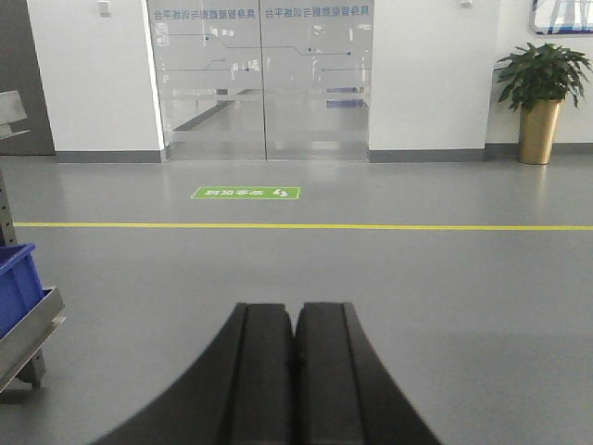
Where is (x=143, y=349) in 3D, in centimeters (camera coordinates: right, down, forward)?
(-48.7, 49.9, 155.0)

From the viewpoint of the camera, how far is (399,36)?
3498 mm

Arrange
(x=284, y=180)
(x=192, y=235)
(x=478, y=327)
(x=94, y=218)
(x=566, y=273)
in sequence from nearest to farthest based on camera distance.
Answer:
(x=478, y=327) < (x=566, y=273) < (x=192, y=235) < (x=94, y=218) < (x=284, y=180)

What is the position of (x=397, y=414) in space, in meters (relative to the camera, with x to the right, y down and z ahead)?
(0.021, 0.041, 0.089)

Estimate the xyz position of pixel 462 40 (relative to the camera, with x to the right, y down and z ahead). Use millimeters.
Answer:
(1320, -1219, 3479)

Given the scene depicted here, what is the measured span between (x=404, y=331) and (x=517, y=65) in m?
2.688

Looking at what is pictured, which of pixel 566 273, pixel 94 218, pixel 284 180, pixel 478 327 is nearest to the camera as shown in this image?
pixel 478 327

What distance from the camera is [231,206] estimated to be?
2.875 meters

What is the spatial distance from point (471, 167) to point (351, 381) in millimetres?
3766

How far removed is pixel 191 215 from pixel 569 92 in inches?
116.37

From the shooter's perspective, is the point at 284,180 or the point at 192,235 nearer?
the point at 192,235

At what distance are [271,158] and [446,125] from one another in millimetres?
1443

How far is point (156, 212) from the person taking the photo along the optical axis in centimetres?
279.4

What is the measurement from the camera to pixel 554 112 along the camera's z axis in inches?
138.56

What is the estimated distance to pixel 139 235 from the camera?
96.65 inches

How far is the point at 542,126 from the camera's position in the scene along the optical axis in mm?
3565

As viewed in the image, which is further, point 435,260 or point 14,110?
point 435,260

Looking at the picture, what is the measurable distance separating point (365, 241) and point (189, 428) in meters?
2.291

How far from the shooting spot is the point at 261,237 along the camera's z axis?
239.5 centimetres

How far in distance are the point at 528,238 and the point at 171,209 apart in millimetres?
2005

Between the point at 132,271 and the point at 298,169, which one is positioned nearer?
the point at 132,271

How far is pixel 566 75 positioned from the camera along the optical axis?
333.6 cm

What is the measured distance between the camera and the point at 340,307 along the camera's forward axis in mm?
155
